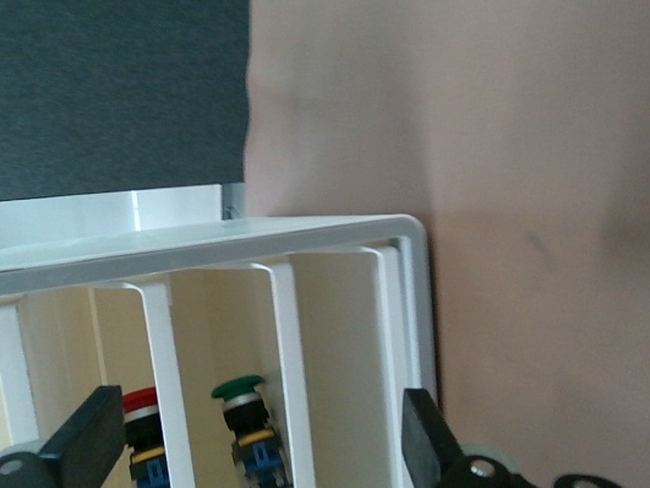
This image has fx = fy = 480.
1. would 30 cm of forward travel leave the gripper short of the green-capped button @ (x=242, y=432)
no
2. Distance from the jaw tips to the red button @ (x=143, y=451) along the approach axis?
5.1 in
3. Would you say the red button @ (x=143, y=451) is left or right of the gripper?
left
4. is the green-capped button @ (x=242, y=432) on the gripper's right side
no
